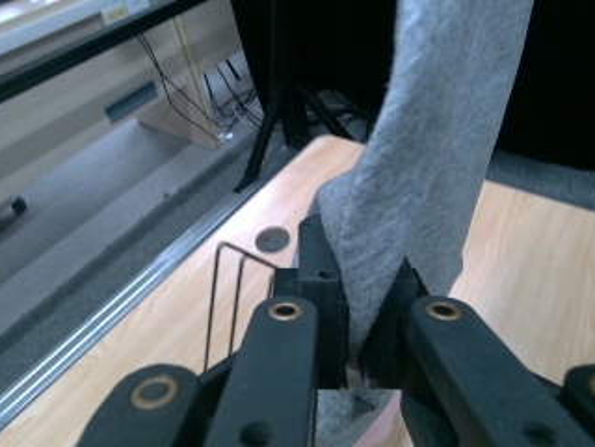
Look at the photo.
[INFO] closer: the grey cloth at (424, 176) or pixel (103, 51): The grey cloth at (424, 176).
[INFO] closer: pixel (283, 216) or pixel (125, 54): Pixel (283, 216).
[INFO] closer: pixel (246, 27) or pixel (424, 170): Pixel (424, 170).
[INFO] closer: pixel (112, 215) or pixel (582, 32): Pixel (582, 32).
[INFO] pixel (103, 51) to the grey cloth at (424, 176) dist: 1073 mm.
